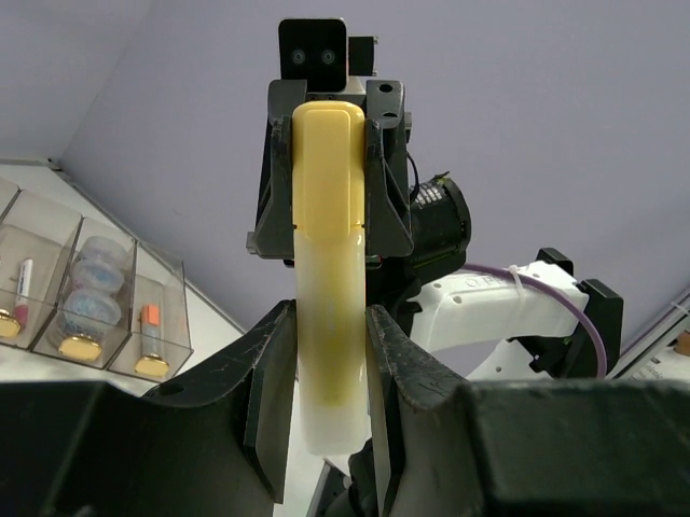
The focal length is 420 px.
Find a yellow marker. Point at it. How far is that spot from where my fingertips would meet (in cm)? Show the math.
Where the fingertips would meet: at (331, 310), depth: about 14.9 cm
Yellow marker: at (329, 126), depth: about 13.0 cm
Ahead = object depth - fingertip depth = 13.0 - 14.9 = -1.9 cm
Right of the fingertips: about 0.0 cm
Down from the fingertips: about -5.9 cm
Distance = sqrt(ahead^2 + right^2 + down^2) = sqrt((-1.9)^2 + 0.0^2 + (-5.9)^2) = 6.2 cm
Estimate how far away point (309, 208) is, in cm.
13.4
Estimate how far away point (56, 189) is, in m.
0.721
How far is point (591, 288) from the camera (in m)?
0.374
